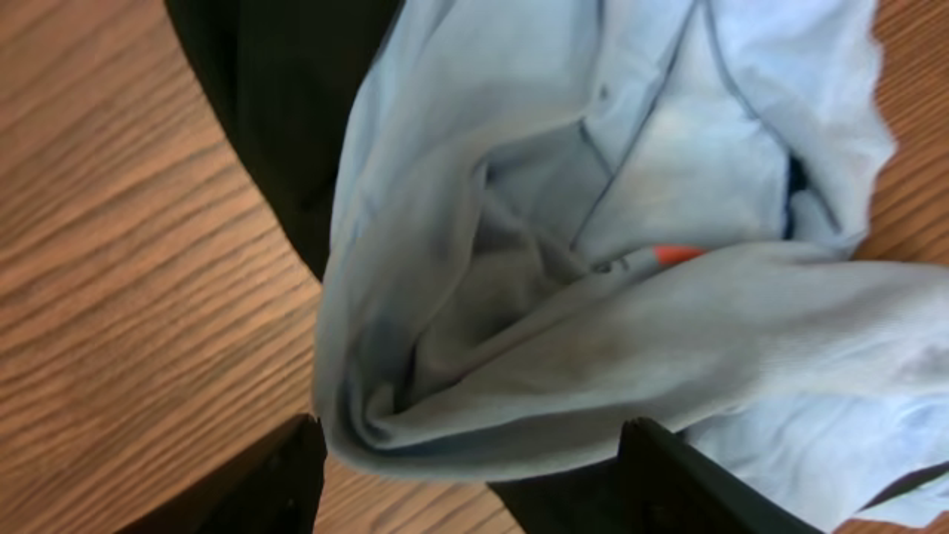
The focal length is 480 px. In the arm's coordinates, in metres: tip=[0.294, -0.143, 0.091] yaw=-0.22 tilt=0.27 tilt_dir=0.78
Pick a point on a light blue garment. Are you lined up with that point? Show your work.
Light blue garment: at (579, 132)
Where the gripper would land: (449, 363)
Offset right in the picture ≈ 0.052 m
Offset up in the picture ≈ 0.066 m
Picture right, in the arm's axes = (cos(yaw), sin(yaw)) = (cos(-0.22), sin(-0.22)) = (0.976, -0.218)
Picture up, in the arm's axes = (-sin(yaw), cos(yaw)) = (0.218, 0.976)
Move = offset right * picture right + offset up * picture up = 0.052 * (0.976, -0.218) + 0.066 * (0.218, 0.976) = (0.065, 0.053) m
Goal = tip + move = (0.294, -0.143) + (0.065, 0.053) = (0.359, -0.090) m
Distance to move = sqrt(0.065^2 + 0.053^2) = 0.084 m
Lined up (within 0.02 m)? 0.084 >= 0.02, so no
